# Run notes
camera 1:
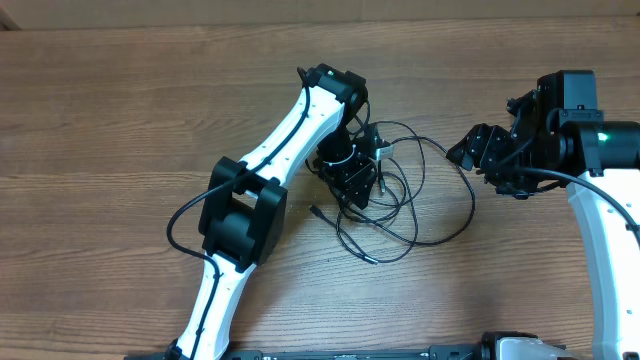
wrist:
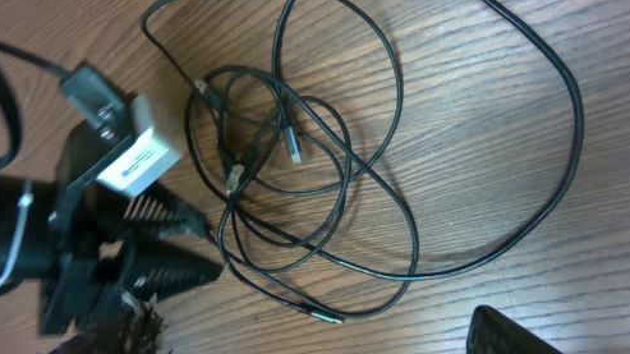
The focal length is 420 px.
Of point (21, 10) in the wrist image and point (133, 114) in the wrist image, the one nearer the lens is point (133, 114) in the wrist image.
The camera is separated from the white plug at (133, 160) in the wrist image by twenty-one centimetres.
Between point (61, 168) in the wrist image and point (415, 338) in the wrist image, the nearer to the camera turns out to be point (61, 168) in the wrist image.
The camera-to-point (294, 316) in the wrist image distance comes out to thirty-eight centimetres.
